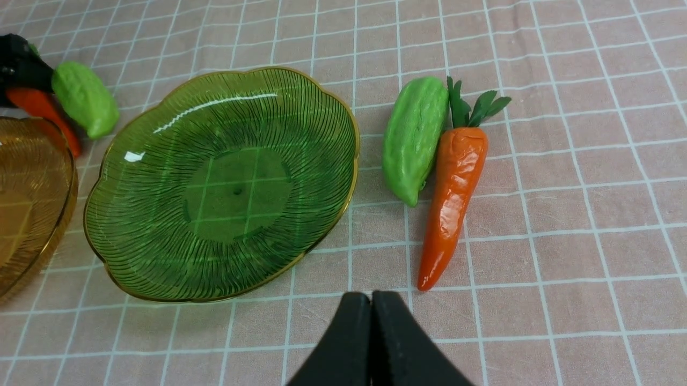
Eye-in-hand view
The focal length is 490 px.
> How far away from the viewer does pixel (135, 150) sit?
Approx. 46.9 cm
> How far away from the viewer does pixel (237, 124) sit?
Approx. 50.3 cm
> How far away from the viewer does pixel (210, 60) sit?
Approx. 57.2 cm
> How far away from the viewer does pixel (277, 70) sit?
Approx. 48.6 cm
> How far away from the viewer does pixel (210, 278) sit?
Approx. 41.7 cm
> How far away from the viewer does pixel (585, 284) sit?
Approx. 35.8 cm
